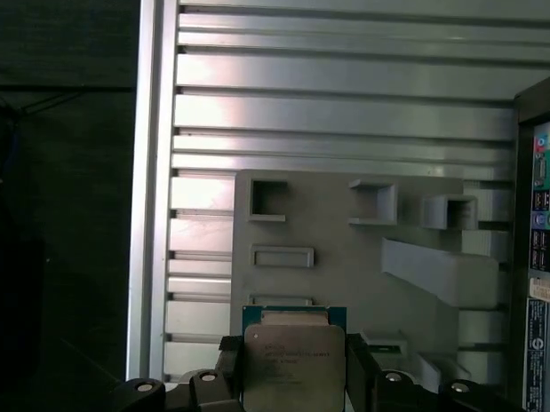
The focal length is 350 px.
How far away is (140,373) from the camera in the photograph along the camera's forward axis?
335 mm

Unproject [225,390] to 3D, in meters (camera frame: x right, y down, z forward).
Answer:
(-0.014, 0.053, 0.101)

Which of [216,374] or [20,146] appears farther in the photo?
[20,146]

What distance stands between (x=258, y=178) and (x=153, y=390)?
0.213 metres

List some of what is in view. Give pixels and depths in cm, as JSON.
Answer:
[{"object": "cpu", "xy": [294, 358], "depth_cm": 14.6}]

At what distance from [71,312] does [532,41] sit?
134.2cm

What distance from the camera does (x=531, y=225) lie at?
0.323 metres

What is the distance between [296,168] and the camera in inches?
13.46

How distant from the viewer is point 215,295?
0.338m

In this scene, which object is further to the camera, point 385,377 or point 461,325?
point 461,325

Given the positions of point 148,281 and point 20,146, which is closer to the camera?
point 148,281

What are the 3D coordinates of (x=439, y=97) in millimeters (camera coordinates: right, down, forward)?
(161, -106, 345)

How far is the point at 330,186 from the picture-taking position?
335mm

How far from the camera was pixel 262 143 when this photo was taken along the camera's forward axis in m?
0.342

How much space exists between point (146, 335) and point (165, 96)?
0.763 ft

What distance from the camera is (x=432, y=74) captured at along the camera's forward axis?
0.345 meters

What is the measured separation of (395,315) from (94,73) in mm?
1260

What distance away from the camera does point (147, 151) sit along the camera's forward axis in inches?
13.33
